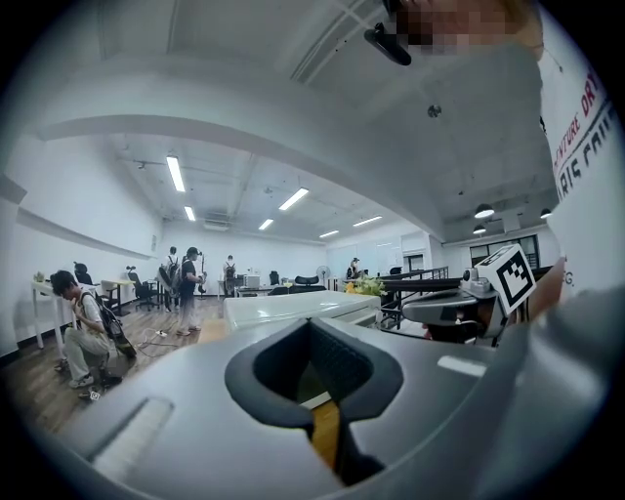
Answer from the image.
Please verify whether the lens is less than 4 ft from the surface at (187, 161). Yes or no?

no

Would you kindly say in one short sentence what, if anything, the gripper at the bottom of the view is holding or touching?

The gripper does not appear to be holding any object.

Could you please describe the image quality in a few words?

Fisheye view, slightly soft, dark corners

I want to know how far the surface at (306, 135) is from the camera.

4.2 ft

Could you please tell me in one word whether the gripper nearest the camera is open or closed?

Open

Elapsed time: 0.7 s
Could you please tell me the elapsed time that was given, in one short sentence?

The elapsed time given is 0.7 s.

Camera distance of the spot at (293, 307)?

1.1 ft

